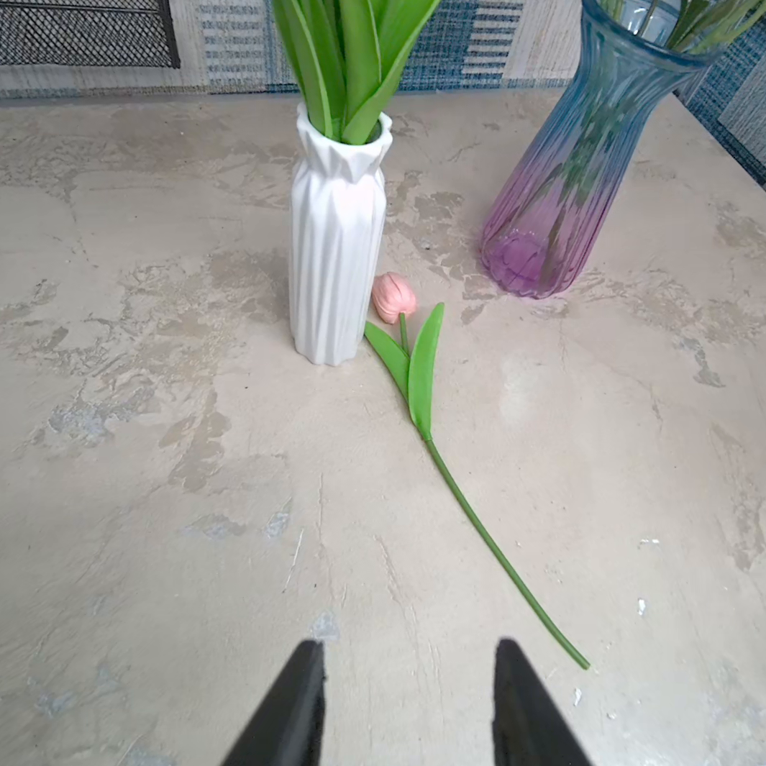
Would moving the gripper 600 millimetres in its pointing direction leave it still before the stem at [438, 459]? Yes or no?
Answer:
no
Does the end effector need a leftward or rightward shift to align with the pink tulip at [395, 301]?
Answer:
left
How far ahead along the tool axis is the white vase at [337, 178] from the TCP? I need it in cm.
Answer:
22.3 centimetres
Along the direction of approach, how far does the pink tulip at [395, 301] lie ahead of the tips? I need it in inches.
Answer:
13.7 inches
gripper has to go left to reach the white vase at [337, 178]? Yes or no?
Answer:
yes
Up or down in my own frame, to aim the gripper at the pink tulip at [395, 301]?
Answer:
down
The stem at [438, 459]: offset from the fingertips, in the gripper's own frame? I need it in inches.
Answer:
right 0.7 inches, then down 4.9 inches, then forward 9.7 inches
